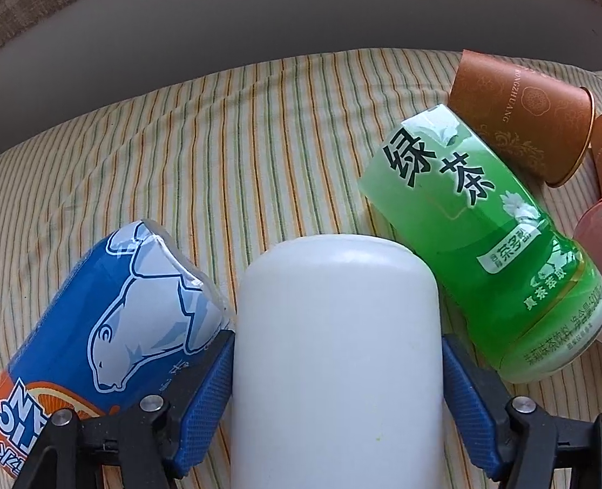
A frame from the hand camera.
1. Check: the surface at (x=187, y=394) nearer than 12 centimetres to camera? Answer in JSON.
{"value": true}
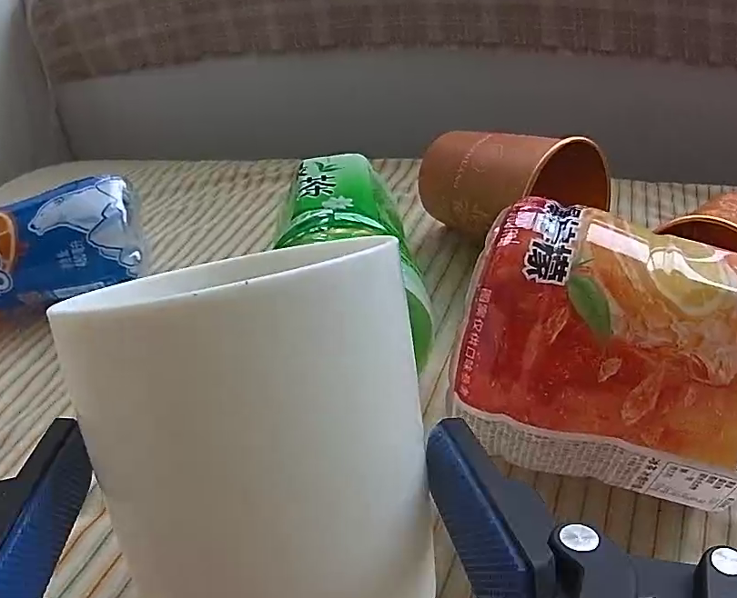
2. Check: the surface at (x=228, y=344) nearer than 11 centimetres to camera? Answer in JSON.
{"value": true}
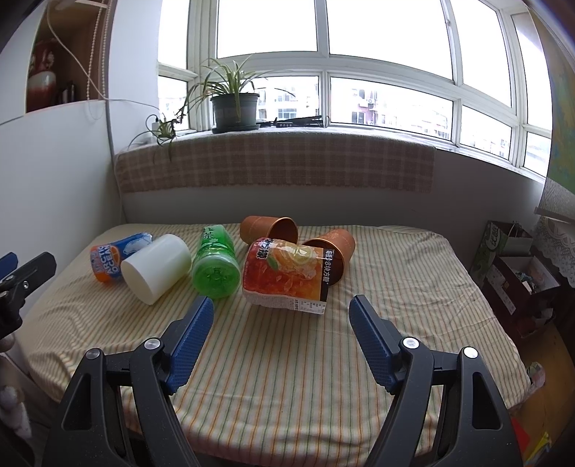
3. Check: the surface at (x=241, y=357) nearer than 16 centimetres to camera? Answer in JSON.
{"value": false}
